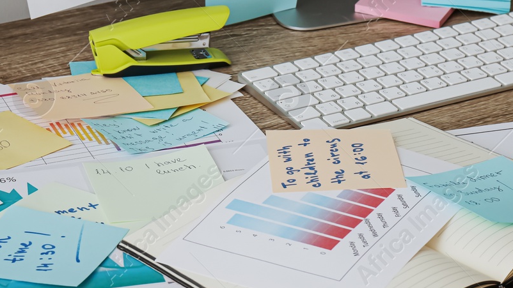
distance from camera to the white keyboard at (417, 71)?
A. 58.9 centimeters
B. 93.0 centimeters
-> B.
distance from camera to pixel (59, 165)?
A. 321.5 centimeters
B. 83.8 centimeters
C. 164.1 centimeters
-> B.
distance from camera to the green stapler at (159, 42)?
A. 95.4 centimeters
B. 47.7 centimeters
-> A.
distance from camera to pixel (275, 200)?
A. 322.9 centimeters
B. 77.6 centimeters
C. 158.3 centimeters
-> B.
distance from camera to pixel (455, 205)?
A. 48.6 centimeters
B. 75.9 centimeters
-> B.
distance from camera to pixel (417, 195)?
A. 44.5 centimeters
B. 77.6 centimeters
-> B.
